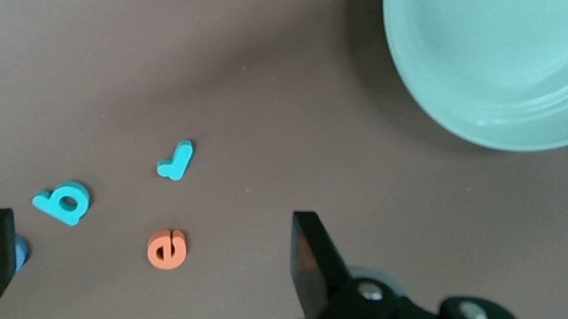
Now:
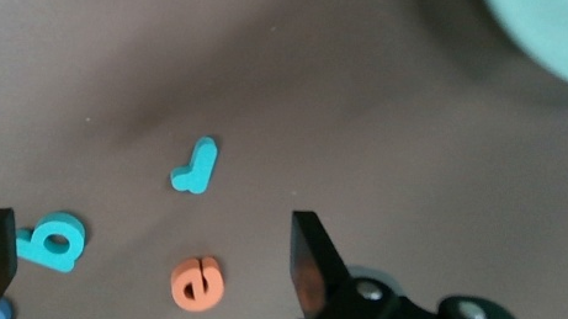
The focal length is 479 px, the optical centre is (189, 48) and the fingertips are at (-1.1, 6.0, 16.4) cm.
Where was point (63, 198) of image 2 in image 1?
[76, 171]
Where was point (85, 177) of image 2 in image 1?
[94, 158]
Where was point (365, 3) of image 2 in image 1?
[314, 58]
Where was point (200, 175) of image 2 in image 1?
[178, 167]
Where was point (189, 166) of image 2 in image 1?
[171, 159]
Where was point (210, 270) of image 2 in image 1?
[177, 239]
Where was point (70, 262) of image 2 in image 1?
[76, 219]
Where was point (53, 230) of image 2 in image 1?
[67, 193]
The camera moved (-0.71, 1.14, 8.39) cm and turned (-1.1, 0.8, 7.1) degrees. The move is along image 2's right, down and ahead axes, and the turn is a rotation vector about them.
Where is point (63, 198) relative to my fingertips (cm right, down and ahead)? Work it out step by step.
In image 1: (76, 171)
Lens distortion: small
Corrected for the turn = (76, 171) rotated by (1.1, -0.8, -7.1) degrees = (85, 175)
Shift in y = 175 - 198 = -23 px
Pixels from centre = 175 - 48 = 127 px
Depth = (focal length · move down - pixels from centre · move ahead) / shift = (479 · 1.14 - 127 · 8.39) / (-23) = (546.06 - 1065.53) / (-23) = -519.47 / (-23) = 22.6 cm
Right of the camera = (x - centre x) · depth / focal length = (63 - 189) · 22.6 / 479 = -5.9 cm
Down from the camera = (y - centre y) · depth / focal length = (198 - 48) · 22.6 / 479 = 7.1 cm
From the fingertips = (right, down, depth) - fingertips = (-5.9, 7.1, 22.6) - (-1.1, 6.0, 16.4) = (-4.8, 1.1, 6.2) cm
If I closed now, would that point be between the fingertips? no
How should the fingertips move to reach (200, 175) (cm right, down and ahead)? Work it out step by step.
In image 1: (178, 167)
Lens distortion: small
Corrected for the turn = (178, 167) rotated by (1.1, -0.8, -7.1) degrees = (186, 158)
Shift in y = 158 - 175 = -17 px
Pixels from centre = 158 - 48 = 110 px
Depth = (focal length · move down - pixels from centre · move ahead) / shift = (479 · 1.14 - 110 · 8.39) / (-17) = (546.06 - 922.9) / (-17) = -376.84 / (-17) = 22.2 cm
Right of the camera = (x - centre x) · depth / focal length = (200 - 189) · 22.2 / 479 = 0.5 cm
Down from the camera = (y - centre y) · depth / focal length = (175 - 48) · 22.2 / 479 = 5.9 cm
From the fingertips = (right, down, depth) - fingertips = (0.5, 5.9, 22.2) - (-1.1, 6.0, 16.4) = (1.6, -0.1, 5.8) cm
If I closed now, would that point be between the fingertips? no
